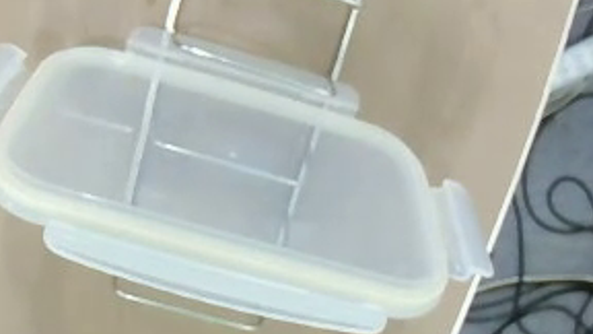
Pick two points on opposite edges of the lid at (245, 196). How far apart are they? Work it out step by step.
True size ≈ 20.0 cm
Opposite edges: (6, 117), (474, 273)
Apparent size = √((474 − 6)² + (273 − 117)²) = 493 px
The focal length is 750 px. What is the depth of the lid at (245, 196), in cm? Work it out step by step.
Distance from the camera = focal length × true size / apparent size = 750 × 20.0 / 493 = 30.4 cm
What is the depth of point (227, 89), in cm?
36.3
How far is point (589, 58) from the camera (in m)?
1.245
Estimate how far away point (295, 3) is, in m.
0.378
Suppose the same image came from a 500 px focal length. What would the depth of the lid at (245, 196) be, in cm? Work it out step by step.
Distance from the camera = focal length × true size / apparent size = 500 × 20.0 / 493 = 20.3 cm
